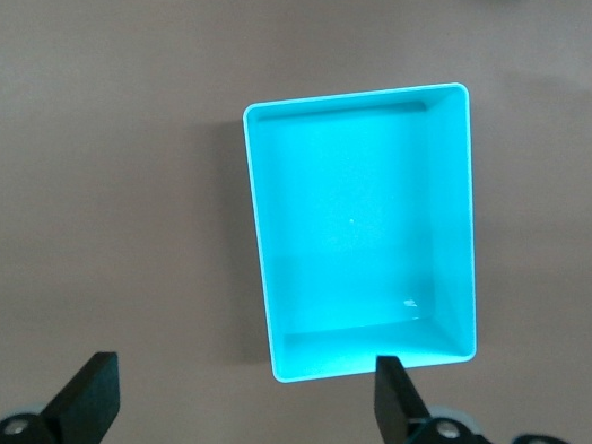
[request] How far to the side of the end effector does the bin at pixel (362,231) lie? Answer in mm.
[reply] Right 126 mm
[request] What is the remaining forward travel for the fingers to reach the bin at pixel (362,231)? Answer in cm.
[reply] 42.4 cm
